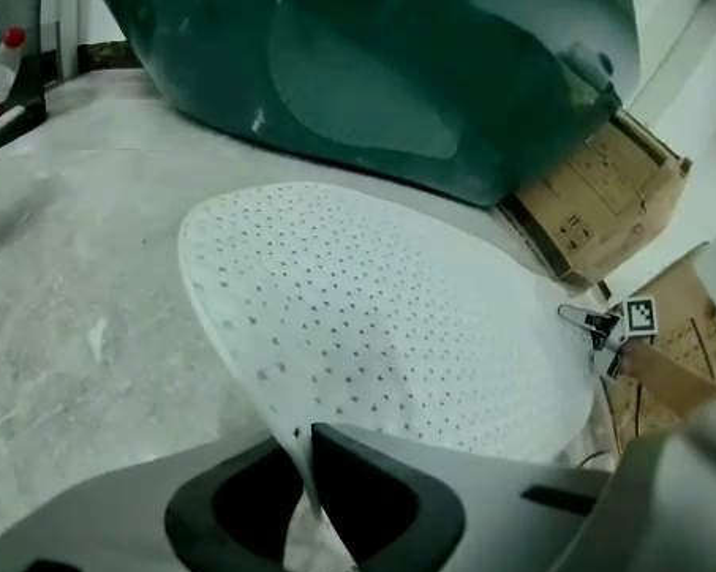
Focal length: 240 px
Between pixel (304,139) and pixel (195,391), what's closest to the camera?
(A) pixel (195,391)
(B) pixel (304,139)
(A)
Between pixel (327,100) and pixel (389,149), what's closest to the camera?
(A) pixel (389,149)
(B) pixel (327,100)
(B)
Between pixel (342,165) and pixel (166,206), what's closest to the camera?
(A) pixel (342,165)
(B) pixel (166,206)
(B)
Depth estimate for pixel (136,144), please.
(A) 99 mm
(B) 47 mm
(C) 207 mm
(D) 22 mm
(C)
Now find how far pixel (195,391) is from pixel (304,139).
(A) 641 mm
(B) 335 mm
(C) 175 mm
(B)
